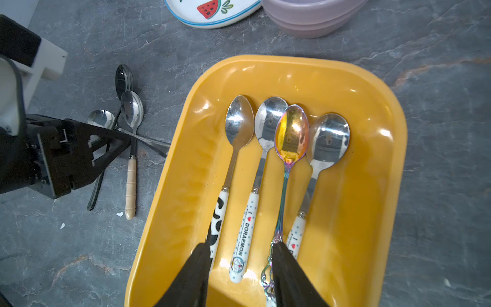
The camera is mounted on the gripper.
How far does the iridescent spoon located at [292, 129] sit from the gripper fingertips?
11.4 cm

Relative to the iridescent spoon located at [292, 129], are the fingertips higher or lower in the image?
lower

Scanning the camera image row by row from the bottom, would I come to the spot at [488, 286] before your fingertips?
yes

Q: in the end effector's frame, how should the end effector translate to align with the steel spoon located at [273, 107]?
3.3 cm right, 4.8 cm up

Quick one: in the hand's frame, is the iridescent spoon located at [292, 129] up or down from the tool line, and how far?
3.2 cm up

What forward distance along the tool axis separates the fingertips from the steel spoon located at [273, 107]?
11.6 cm

